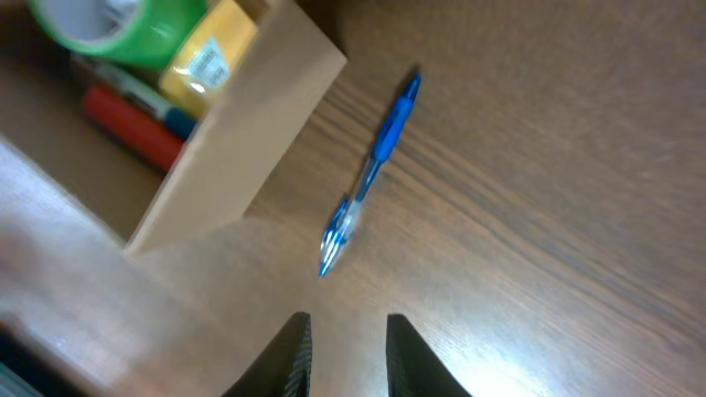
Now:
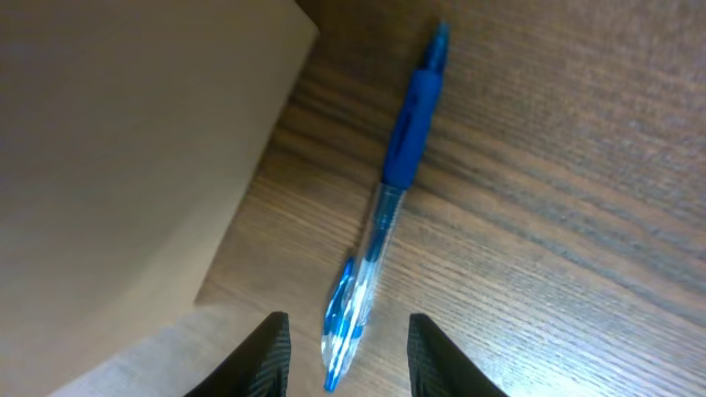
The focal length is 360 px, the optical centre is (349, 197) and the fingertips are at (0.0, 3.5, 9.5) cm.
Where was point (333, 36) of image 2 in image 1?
[355, 65]
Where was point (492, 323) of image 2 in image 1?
[421, 247]
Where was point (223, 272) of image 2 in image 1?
[265, 198]
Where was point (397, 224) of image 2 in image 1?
[375, 182]
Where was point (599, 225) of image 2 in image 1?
[485, 198]
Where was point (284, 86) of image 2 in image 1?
[321, 90]
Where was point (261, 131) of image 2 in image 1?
[304, 115]
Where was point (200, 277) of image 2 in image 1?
[250, 198]
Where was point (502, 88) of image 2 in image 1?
[446, 115]
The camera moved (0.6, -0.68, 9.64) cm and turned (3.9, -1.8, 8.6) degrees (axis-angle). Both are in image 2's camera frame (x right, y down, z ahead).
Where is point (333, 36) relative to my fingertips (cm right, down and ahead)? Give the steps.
Same point in image 1: (355, 65)
Lens distortion: small
Without the rotation = (355, 65) rotated by (-3.9, 1.8, -8.6) degrees = (348, 92)
Disparity in y = 92 - 36 = 56 px
Pixels from centre = 92 - 197 = -105 px
Depth = (focal length × move down - pixels from centre × move ahead) / disparity = (360 × (-0.68) - (-105) × 9.64) / 56 = (-244.8 - (-1012.2)) / 56 = 767.4 / 56 = 13.7 cm
Right of the camera = (x - centre x) × depth / focal length = (333 - 349) × 13.7 / 360 = -0.6 cm
Down from the camera = (y - centre y) × depth / focal length = (36 - 197) × 13.7 / 360 = -6.1 cm
From the fingertips = (right, down, depth) - fingertips = (-0.6, -6.1, 13.7) - (0.0, 3.5, 9.5) = (-0.6, -9.6, 4.2) cm
Between the fingers? no
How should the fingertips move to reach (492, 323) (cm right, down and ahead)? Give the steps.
Same point in image 1: (421, 247)
Lens distortion: small
Without the rotation = (421, 247) rotated by (-3.9, 1.8, -8.6) degrees = (442, 260)
Disparity in y = 260 - 323 = -63 px
Pixels from centre = 260 - 197 = 63 px
Depth = (focal length × move down - pixels from centre × move ahead) / disparity = (360 × (-0.68) - 63 × 9.64) / (-63) = (-244.8 - 607.32) / (-63) = -852.12 / (-63) = 13.5 cm
Right of the camera = (x - centre x) × depth / focal length = (492 - 349) × 13.5 / 360 = 5.4 cm
Down from the camera = (y - centre y) × depth / focal length = (323 - 197) × 13.5 / 360 = 4.7 cm
From the fingertips = (right, down, depth) - fingertips = (5.4, 4.7, 13.5) - (0.0, 3.5, 9.5) = (5.4, 1.2, 4.0) cm
Between the fingers? no
